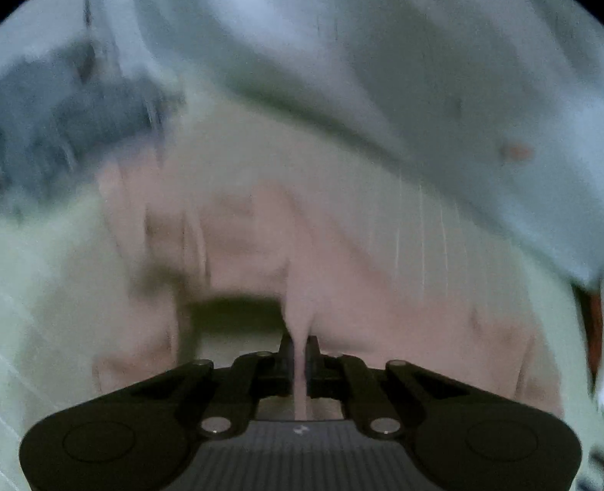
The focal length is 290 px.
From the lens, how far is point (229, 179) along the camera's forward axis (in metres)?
0.33

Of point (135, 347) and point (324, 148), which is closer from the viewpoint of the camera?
point (135, 347)

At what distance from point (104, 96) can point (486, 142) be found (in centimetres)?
54.8

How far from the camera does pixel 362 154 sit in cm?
45.6

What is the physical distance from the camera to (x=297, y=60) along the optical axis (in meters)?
0.38

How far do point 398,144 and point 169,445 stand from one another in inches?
18.61

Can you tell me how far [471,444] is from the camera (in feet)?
0.14

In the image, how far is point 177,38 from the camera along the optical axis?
0.39 m

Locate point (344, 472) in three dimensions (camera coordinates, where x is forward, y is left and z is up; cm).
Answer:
(4.2, -0.8, -4.3)

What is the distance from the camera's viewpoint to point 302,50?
363mm

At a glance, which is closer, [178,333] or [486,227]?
[178,333]

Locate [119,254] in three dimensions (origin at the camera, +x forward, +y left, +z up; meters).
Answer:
(0.223, 0.165, -0.005)

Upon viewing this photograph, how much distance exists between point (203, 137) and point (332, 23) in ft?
0.81

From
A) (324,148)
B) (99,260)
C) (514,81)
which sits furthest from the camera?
(324,148)

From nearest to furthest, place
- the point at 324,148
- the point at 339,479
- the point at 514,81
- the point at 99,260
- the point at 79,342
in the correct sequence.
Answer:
the point at 339,479 < the point at 79,342 < the point at 99,260 < the point at 514,81 < the point at 324,148

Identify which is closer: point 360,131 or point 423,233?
point 423,233

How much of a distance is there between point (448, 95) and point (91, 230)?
464 millimetres

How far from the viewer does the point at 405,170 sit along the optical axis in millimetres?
458

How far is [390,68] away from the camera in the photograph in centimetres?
33.8

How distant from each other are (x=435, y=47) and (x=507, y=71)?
0.330 ft

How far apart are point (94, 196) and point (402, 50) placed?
0.42 m

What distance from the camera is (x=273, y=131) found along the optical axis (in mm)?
418

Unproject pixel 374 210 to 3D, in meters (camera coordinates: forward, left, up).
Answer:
(0.370, -0.095, 0.046)
